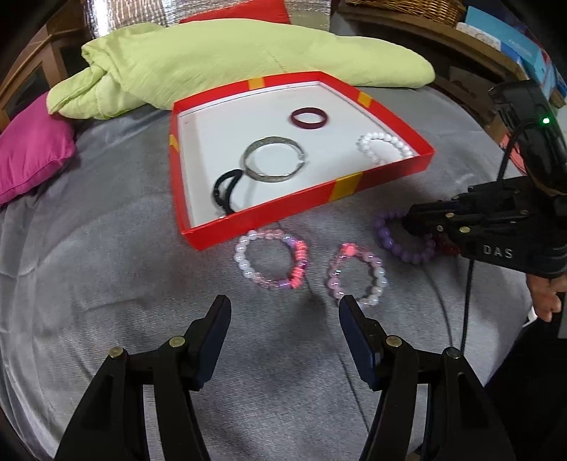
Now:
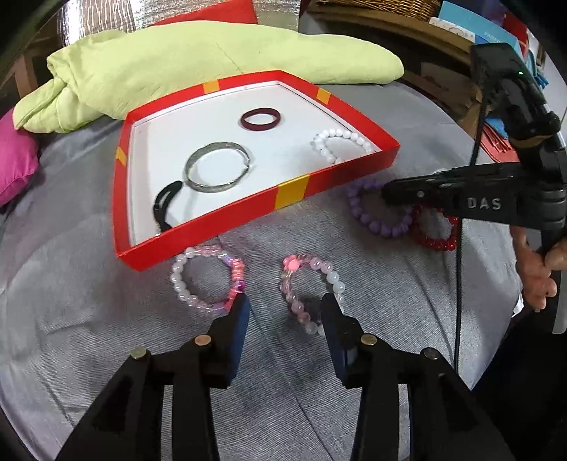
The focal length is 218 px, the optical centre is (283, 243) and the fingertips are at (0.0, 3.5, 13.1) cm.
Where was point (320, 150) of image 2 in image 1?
[366, 151]
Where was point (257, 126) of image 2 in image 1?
[306, 124]
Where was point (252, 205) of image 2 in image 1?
[311, 196]
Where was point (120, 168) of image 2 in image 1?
[175, 154]
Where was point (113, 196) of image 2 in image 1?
[169, 179]
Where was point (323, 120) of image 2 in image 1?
[365, 123]
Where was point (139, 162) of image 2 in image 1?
[190, 150]
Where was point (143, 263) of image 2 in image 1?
[204, 243]
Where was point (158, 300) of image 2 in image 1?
[220, 277]
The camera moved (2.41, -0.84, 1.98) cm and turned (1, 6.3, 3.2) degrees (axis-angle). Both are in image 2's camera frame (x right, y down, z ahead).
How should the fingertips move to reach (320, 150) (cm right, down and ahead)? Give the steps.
In image 1: (366, 151)
Lens distortion: too large to triangulate
Depth by eye ≈ 19.8 cm
Right of the camera ≈ 3.7 cm
Down from the camera ≈ -9.1 cm
From the fingertips = (right, down, depth) - fingertips = (3.7, -9.1, 19.8) - (0.0, 3.5, 13.1) = (3.7, -12.6, 6.7) cm
Between the fingers? no
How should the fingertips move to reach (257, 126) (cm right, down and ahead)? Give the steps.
In image 1: (306, 124)
Lens distortion: too large to triangulate
Depth by eye ≈ 21.4 cm
Right of the camera ≈ -2.8 cm
Down from the camera ≈ -12.9 cm
From the fingertips = (right, down, depth) - fingertips = (-2.8, -12.9, 21.4) - (0.0, 3.5, 13.1) = (-2.8, -16.4, 8.3) cm
Between the fingers? no
